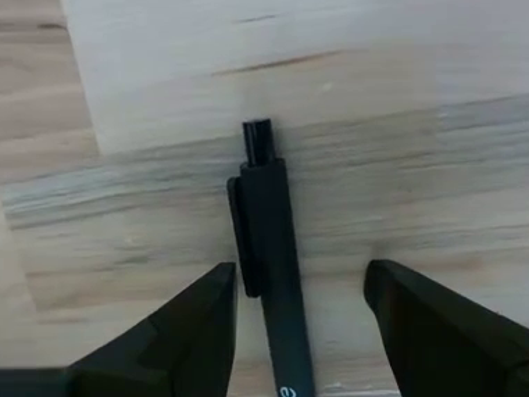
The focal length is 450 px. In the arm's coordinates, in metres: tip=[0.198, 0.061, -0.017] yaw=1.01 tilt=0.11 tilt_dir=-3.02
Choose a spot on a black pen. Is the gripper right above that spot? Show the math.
Black pen: pixel (260, 189)
Spot straight below the gripper: (304, 280)
Gap right in the picture ≈ -0.010 m
Gap up in the picture ≈ 0.024 m
Picture right, in the arm's axes = (cos(yaw), sin(yaw)) = (cos(1.01), sin(1.01)) = (0.532, 0.847)
Picture up, in the arm's axes = (-sin(yaw), cos(yaw)) = (-0.847, 0.532)
Move = gap right × picture right + gap up × picture up = -0.010 × (0.532, 0.847) + 0.024 × (-0.847, 0.532) = (-0.026, 0.004) m
Goal = tip + move = (0.198, 0.061) + (-0.026, 0.004) = (0.172, 0.065) m
Distance to move = √((-0.026)² + 0.004²) = 0.026 m
Lined up (within 0.02 m)? 0.026 ≥ 0.02, so no
